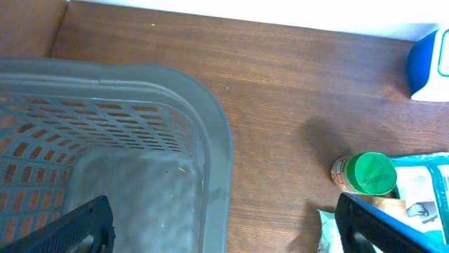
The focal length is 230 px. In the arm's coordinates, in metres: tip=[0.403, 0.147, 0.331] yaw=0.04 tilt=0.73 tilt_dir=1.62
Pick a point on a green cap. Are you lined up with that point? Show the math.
Green cap: pixel (372, 174)
Spot straight below the gripper: (224, 201)
Offset right in the image ≈ 0.229 m
Offset up in the image ≈ 0.033 m
Image right, in the arm's axes = (cos(yaw), sin(yaw)) = (cos(0.04), sin(0.04)) = (0.999, 0.040)
Image up, in the arm's axes = (-sin(yaw), cos(yaw)) = (-0.040, 0.999)
Move = offset right * image right + offset up * image up = 0.229 * (0.999, 0.040) + 0.033 * (-0.040, 0.999) = (0.227, 0.042) m
Target = tip + move = (0.403, 0.147) + (0.227, 0.042) = (0.630, 0.189) m
Length of the move = sqrt(0.227^2 + 0.042^2) = 0.231 m
Lined up (within 0.02 m)? 0.231 >= 0.02, so no
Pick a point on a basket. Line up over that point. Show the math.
Basket: pixel (116, 131)
Spot straight below the gripper: (224, 201)
Offset right in the image ≈ -0.144 m
Offset up in the image ≈ 0.080 m
Image right, in the arm's axes = (cos(yaw), sin(yaw)) = (cos(0.04), sin(0.04)) = (0.999, 0.040)
Image up, in the arm's axes = (-sin(yaw), cos(yaw)) = (-0.040, 0.999)
Move = offset right * image right + offset up * image up = -0.144 * (0.999, 0.040) + 0.080 * (-0.040, 0.999) = (-0.147, 0.074) m
Target = tip + move = (0.403, 0.147) + (-0.147, 0.074) = (0.256, 0.221) m
Length of the move = sqrt((-0.147)^2 + 0.074^2) = 0.165 m
Already lined up (within 0.02 m)? 0.165 >= 0.02, so no
